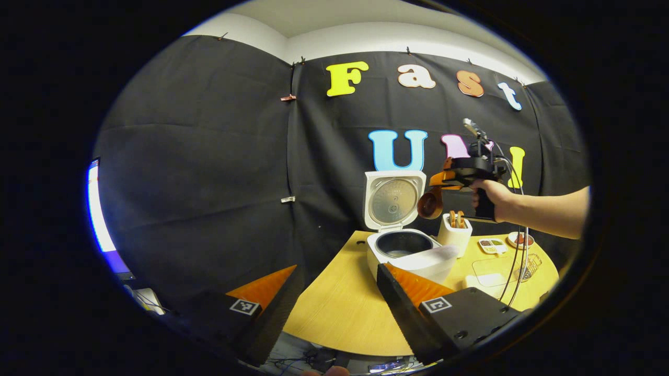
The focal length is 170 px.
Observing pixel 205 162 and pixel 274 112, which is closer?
pixel 205 162

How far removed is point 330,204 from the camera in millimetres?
1037

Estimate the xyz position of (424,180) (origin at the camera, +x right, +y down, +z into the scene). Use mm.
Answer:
(328, -45, 559)

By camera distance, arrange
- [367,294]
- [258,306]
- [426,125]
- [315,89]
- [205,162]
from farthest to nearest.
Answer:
[315,89] > [426,125] > [205,162] > [367,294] > [258,306]

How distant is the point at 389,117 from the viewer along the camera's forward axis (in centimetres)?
82.8

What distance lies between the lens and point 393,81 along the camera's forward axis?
76.0cm

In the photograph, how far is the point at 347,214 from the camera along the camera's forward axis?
1029 mm

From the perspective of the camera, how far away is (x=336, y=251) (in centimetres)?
110.6

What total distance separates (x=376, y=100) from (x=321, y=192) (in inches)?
28.79

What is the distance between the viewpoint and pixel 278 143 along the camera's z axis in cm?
90.5

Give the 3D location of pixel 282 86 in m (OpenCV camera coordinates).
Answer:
(-0.349, -0.780, 0.853)

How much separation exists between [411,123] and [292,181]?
0.81m

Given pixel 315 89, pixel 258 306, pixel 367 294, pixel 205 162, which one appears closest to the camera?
pixel 258 306

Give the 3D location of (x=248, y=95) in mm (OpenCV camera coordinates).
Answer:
(-452, -562, 640)

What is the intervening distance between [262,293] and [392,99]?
3.471 ft

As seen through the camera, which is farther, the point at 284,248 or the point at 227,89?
the point at 284,248

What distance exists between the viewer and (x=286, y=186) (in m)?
0.99

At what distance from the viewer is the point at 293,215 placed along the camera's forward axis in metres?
1.05

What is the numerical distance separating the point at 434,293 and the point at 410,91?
1.07m

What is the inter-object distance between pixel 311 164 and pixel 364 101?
555mm

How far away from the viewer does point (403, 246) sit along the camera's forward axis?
0.61 m

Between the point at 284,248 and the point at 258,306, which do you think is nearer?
the point at 258,306

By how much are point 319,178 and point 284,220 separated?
14.20 inches
